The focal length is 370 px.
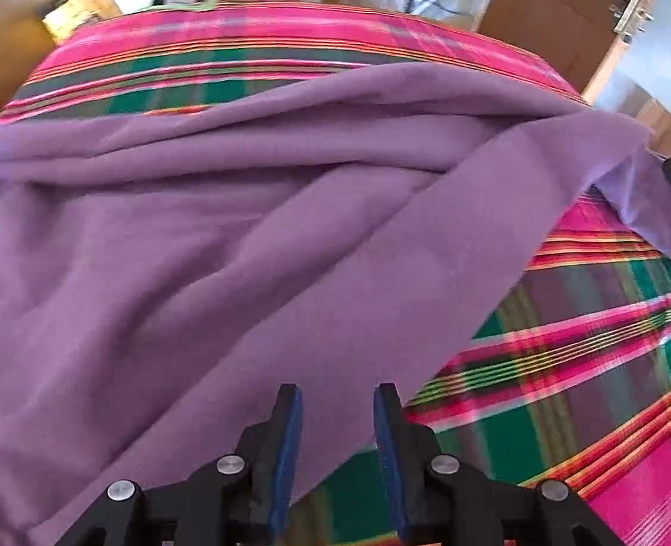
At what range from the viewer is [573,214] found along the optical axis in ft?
0.838

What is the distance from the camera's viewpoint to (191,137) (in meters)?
0.184

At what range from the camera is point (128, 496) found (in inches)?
2.39

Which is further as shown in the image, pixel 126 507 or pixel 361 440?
pixel 361 440

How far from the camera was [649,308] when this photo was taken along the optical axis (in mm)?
224

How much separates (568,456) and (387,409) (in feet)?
0.450

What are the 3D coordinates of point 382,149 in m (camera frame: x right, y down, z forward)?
(0.028, -0.073, 0.206)

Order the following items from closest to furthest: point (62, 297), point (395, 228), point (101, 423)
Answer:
point (101, 423)
point (62, 297)
point (395, 228)

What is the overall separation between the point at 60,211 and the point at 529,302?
0.912 feet

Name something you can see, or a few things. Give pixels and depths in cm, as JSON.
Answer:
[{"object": "garment", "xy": [200, 262], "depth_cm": 15.6}]

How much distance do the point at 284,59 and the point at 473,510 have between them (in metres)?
0.349

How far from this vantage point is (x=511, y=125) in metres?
0.233

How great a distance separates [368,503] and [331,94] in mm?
213

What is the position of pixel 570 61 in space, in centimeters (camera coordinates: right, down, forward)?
(70.2, -65.8, 79.9)

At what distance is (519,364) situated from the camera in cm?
17.7

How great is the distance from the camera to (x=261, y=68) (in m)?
0.280

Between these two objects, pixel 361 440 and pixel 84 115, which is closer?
pixel 361 440

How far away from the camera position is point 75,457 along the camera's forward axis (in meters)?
0.099
